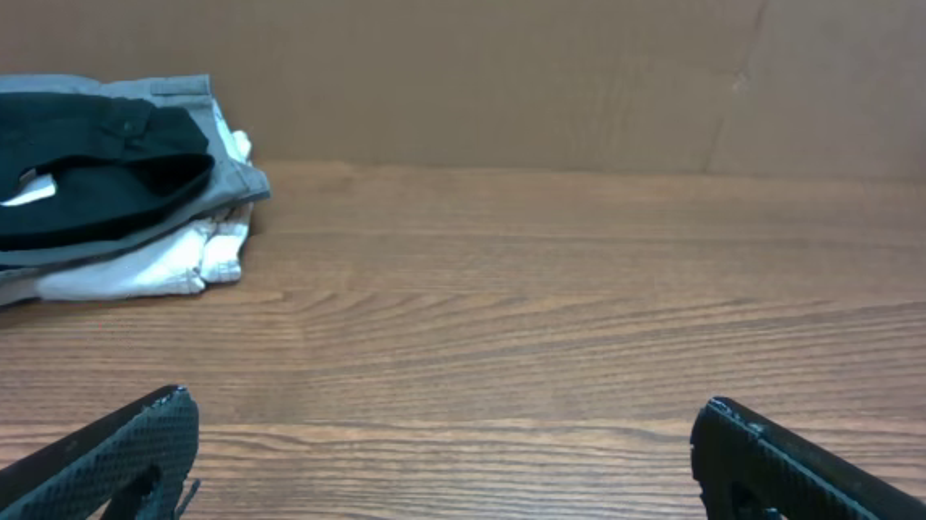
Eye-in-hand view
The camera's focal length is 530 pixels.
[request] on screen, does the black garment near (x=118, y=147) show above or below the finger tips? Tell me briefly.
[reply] In the photo, the black garment near (x=118, y=147) is above the finger tips.
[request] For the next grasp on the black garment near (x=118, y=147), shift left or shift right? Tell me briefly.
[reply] From what I can see, left.
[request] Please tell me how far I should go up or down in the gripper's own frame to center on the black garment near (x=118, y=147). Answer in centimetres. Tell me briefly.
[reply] Shift 3.8cm down.
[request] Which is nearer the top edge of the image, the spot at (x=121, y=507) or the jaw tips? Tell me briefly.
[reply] The jaw tips are closer to the top edge than the spot at (x=121, y=507).
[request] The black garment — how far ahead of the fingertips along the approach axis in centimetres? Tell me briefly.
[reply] About 29.1cm, forward only.
